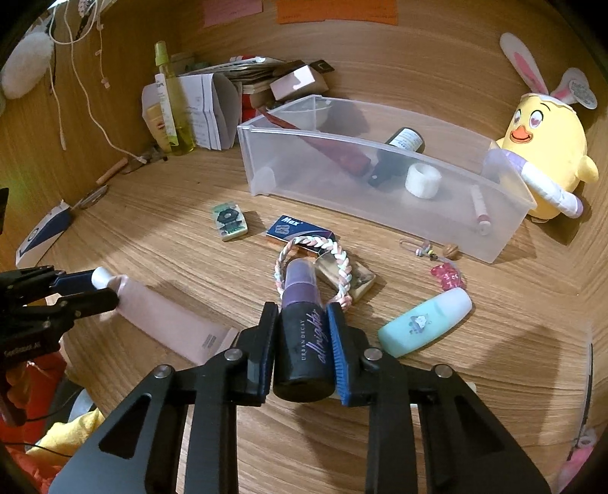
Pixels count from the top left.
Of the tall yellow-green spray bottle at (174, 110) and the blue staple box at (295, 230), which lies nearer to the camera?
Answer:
the blue staple box
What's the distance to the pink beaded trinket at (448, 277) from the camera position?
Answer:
about 15.5 centimetres
